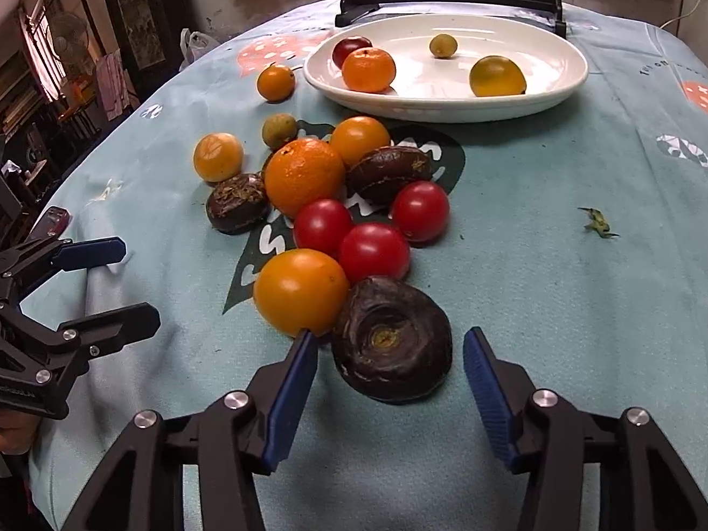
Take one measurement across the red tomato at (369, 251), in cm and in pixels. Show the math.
Actual span ≈ 3.0 cm
Endpoints: (338, 255), (409, 248)
Span in pixels = √((409 − 338)² + (255 − 248)²) = 71 px
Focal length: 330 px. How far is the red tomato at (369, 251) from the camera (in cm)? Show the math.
Distance from the camera = focal length × actual span ÷ span in pixels = 330 × 3.0 ÷ 71 = 13.9 cm
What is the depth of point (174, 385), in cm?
12.7
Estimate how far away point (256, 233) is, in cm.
18.4
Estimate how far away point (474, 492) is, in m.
0.089
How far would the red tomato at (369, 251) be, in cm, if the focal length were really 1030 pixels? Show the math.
Distance from the camera = focal length × actual span ÷ span in pixels = 1030 × 3.0 ÷ 71 = 43.5 cm
